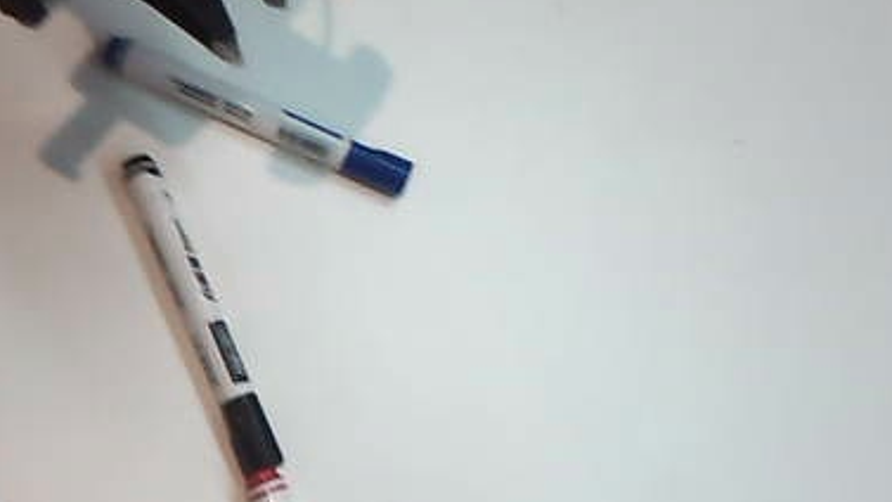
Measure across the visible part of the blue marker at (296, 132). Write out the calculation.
Real size ≈ 14.4 cm
Edges: (101, 47), (405, 180)
Apparent size = √((405 − 101)² + (180 − 47)²) = 332 px
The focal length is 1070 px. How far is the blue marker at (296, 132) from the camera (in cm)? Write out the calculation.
Depth = focal length × real size / apparent size = 1070 × 14.4 / 332 = 46.4 cm
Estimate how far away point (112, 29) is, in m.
0.483
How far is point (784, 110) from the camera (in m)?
0.579
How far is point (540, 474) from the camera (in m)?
0.464
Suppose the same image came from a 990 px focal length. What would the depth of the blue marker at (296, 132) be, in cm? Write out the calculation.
Depth = focal length × real size / apparent size = 990 × 14.4 / 332 = 42.9 cm
